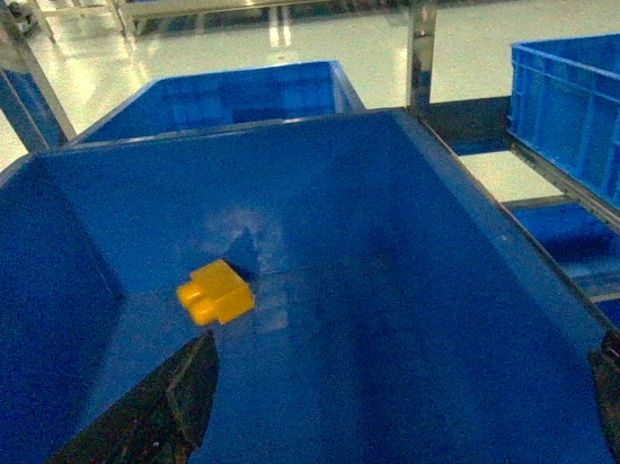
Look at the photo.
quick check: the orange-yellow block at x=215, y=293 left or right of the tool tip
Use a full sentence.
The orange-yellow block at x=215, y=293 is positioned to the gripper's left.
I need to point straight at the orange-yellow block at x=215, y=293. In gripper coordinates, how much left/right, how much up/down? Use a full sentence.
The alignment correction needed for the orange-yellow block at x=215, y=293 in the gripper frame is 149 mm to the left and 189 mm down.
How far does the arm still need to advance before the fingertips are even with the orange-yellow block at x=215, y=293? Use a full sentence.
Depth-wise, along the approach, the orange-yellow block at x=215, y=293 lies in front of the fingers by 285 mm.
